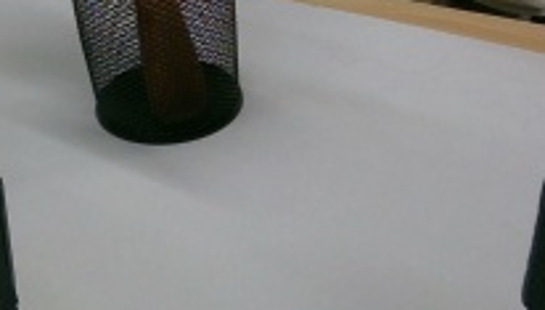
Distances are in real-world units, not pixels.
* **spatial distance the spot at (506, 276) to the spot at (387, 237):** 4.6 centimeters
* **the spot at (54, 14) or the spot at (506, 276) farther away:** the spot at (54, 14)
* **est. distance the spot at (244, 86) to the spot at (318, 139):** 6.9 centimeters
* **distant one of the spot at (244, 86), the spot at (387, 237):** the spot at (244, 86)
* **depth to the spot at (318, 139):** 29.9 centimeters
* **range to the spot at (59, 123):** 31.0 centimeters
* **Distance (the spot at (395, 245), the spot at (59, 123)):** 19.1 centimeters
